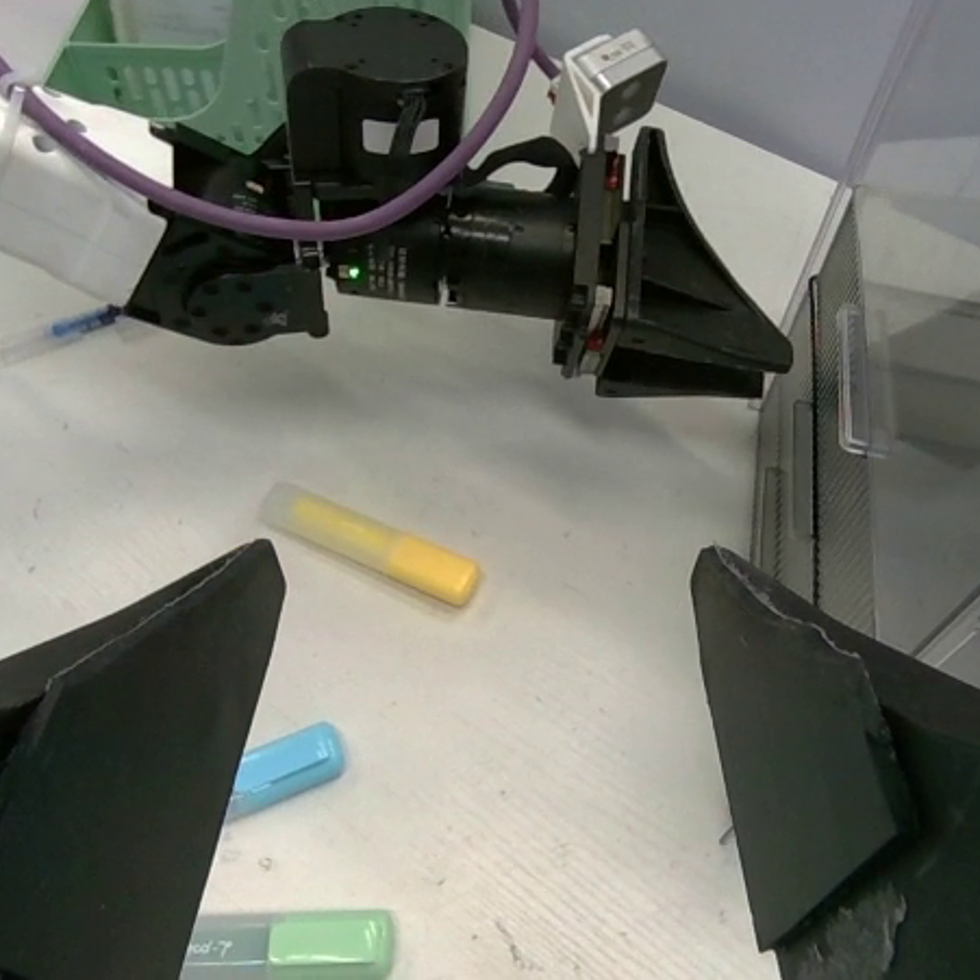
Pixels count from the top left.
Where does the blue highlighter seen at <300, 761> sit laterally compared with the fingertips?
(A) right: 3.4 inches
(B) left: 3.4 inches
(B)
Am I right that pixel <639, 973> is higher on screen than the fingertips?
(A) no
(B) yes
(A)
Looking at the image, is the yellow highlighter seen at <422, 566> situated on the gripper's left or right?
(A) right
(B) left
(B)
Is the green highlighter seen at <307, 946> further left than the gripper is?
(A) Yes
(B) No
(A)
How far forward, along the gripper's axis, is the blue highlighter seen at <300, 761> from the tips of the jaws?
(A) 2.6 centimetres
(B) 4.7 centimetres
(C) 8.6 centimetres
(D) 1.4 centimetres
(B)
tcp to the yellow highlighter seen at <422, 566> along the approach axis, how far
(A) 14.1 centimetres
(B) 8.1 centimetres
(A)
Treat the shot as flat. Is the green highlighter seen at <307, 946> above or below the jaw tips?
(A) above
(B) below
(B)
